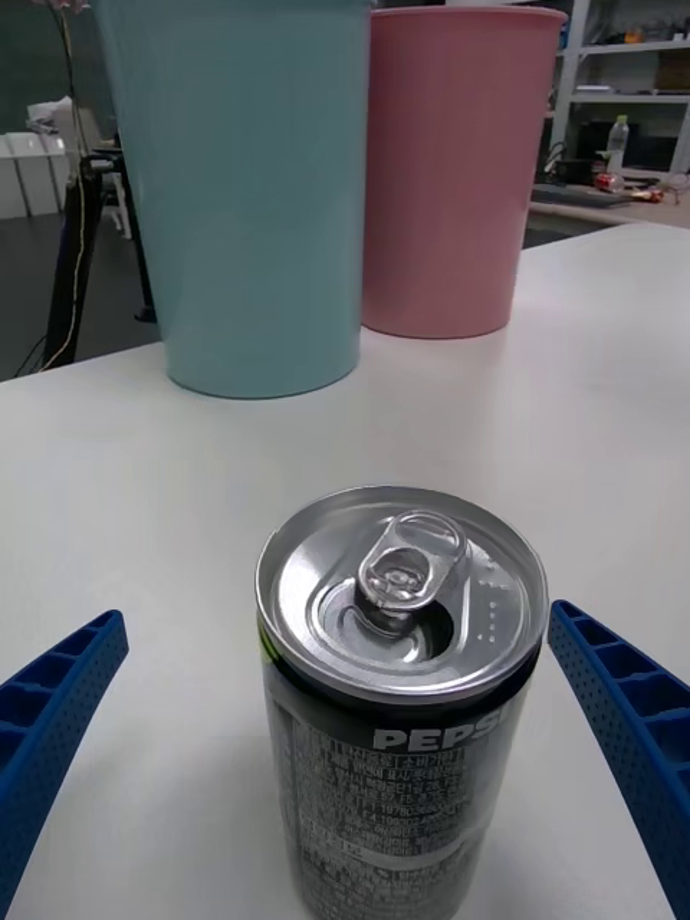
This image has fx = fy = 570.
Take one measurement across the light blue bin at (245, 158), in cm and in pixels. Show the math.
Actual size ≈ 13.9 cm
Opposite edges: (135, 199), (362, 199)
Size in the image = 362 − 135 = 227 px
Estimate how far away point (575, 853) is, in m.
0.155
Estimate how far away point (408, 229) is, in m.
0.432
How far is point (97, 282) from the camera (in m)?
3.833
